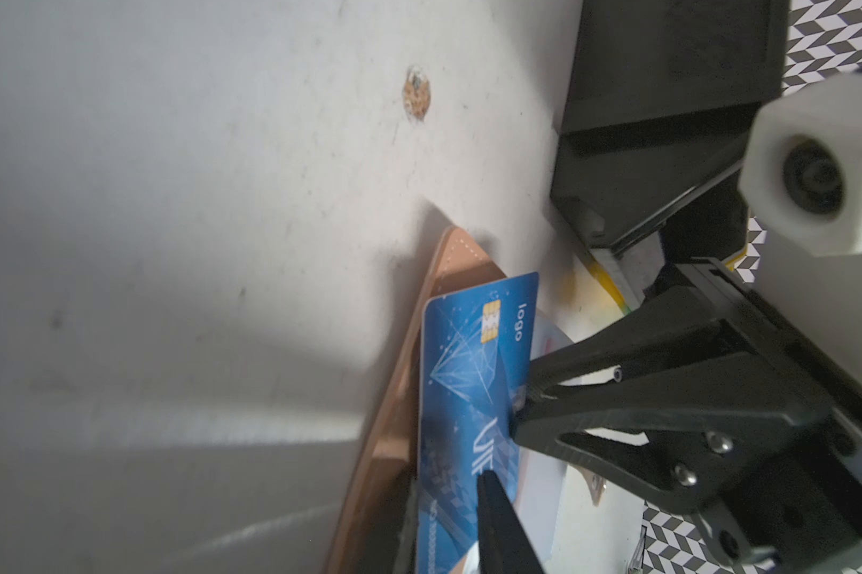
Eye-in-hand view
I can touch the blue card seen at column 471, row 377 with my fingertips by moving 13mm right, 14mm up and 20mm forward.
